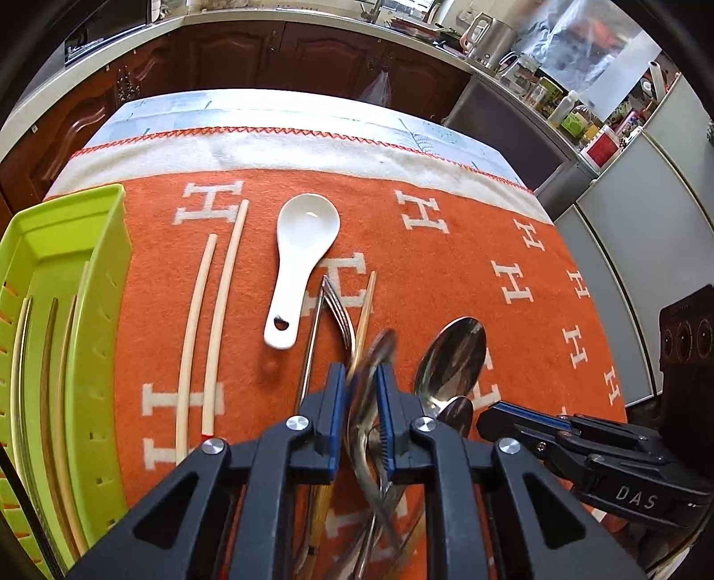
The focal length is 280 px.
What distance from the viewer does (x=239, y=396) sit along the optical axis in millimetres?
120

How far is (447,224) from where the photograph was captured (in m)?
0.232

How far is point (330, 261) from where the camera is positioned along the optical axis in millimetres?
173

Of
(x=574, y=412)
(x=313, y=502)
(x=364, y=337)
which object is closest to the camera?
(x=313, y=502)

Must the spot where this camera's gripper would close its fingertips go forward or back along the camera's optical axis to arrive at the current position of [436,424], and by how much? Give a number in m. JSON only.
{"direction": "back", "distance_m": 0.052}

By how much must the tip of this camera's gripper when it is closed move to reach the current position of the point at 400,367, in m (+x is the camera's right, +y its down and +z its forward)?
(0.026, 0.003, 0.024)

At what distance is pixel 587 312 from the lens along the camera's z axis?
269mm

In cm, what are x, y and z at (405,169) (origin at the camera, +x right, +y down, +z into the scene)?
(5.2, -13.7, 25.6)

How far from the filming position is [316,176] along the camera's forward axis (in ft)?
0.682

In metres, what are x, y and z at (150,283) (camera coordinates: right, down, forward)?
(-0.121, -0.011, 0.128)

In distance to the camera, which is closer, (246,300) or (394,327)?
(246,300)

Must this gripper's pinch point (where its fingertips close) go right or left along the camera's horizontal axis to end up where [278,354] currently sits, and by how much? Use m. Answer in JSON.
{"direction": "left", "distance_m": 0.040}

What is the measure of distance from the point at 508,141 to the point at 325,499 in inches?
39.50

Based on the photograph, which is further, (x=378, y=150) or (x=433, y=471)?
(x=378, y=150)

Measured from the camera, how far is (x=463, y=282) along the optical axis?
204mm

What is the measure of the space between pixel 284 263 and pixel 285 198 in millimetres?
68

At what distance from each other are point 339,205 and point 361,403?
0.145m

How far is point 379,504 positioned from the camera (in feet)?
0.331

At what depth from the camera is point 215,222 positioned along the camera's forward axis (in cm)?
16.0

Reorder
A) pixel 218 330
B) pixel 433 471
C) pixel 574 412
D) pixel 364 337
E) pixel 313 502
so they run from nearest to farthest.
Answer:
pixel 433 471
pixel 313 502
pixel 218 330
pixel 364 337
pixel 574 412

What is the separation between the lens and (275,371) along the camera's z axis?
0.433ft

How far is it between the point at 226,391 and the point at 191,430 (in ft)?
0.092

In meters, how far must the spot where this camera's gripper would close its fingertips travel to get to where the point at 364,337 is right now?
0.027

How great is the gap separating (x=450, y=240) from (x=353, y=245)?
0.093 metres

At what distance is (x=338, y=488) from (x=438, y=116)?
1292 millimetres

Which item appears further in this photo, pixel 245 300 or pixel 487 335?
pixel 487 335

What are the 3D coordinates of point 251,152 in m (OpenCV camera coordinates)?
(-0.090, -0.131, 0.201)
